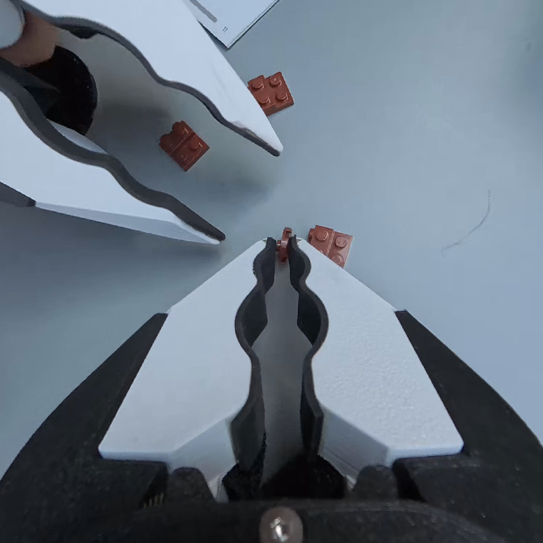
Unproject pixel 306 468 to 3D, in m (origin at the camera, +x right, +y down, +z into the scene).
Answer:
(0.015, 0.079, 0.148)

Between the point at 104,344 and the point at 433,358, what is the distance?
145mm

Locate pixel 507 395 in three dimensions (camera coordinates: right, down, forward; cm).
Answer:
(9.1, 4.8, 13.8)

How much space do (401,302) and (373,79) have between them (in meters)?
0.100

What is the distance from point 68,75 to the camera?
7.59 inches

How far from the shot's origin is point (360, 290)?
4.04 inches

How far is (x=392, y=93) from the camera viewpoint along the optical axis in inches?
6.37

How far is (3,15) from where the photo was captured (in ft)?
0.412

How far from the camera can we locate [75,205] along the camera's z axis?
127mm

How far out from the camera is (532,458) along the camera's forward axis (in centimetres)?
6.1

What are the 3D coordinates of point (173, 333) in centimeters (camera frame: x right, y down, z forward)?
(-2.3, 1.5, 9.1)

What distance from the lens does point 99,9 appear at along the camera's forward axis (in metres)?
0.107

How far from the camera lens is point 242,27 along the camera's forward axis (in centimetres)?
18.0

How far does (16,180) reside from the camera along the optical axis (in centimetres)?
12.0
